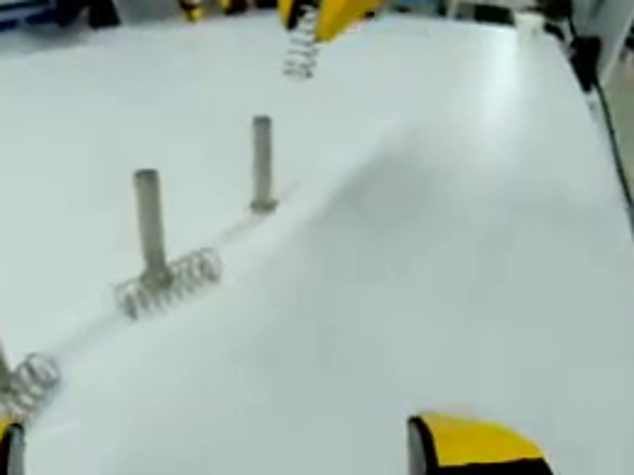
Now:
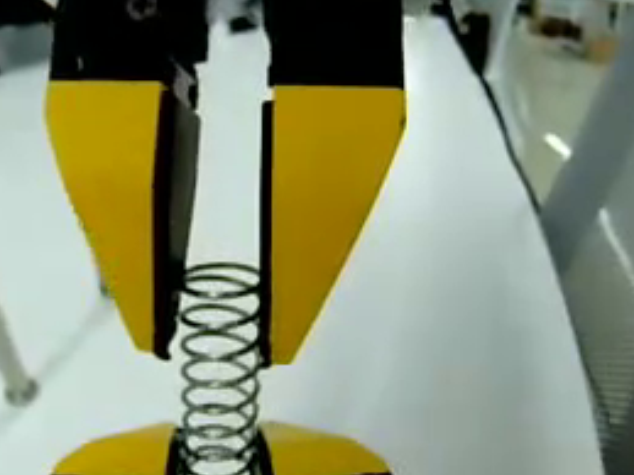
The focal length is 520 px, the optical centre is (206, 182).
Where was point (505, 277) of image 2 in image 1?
[595, 256]
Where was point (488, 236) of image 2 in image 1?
[583, 221]
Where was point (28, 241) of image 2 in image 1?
[160, 162]
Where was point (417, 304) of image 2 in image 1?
[518, 262]
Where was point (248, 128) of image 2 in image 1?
[370, 100]
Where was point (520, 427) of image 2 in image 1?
[598, 373]
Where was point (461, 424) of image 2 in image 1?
[550, 361]
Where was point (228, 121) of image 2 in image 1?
[351, 91]
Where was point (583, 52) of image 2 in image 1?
out of view
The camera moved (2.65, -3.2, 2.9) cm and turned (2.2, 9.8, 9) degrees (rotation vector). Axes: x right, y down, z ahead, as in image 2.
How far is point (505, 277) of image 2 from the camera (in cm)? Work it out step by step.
In image 1: (595, 256)
Lens distortion: too large to triangulate
Depth by eye ~ 25.0 cm
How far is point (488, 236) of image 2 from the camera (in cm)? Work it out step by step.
In image 1: (583, 221)
Lens distortion: too large to triangulate
Depth by eye ~ 29.1 cm
